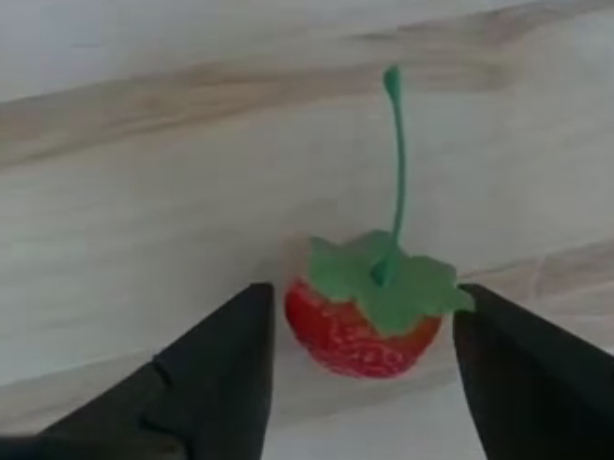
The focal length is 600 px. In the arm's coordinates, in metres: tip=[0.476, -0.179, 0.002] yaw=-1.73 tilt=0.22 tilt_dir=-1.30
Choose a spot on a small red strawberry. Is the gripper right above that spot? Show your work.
Small red strawberry: at (371, 297)
Spot straight below the gripper: (368, 315)
Gap right in the image ≈ -0.003 m
Gap up in the image ≈ 0.010 m
Image right, in the arm's axes = (cos(yaw), sin(yaw)) = (cos(-1.73), sin(-1.73)) = (-0.159, -0.987)
Image up, in the arm's axes = (-sin(yaw), cos(yaw)) = (0.987, -0.159)
Move = gap right × image right + gap up × image up = -0.003 × (-0.159, -0.987) + 0.010 × (0.987, -0.159) = (0.010, 0.001) m
Goal = tip + move = (0.476, -0.179) + (0.010, 0.001) = (0.486, -0.178) m
Distance to move = √(0.010² + 0.001²) = 0.010 m
Lined up (within 0.02 m)? 0.010 < 0.02, so yes
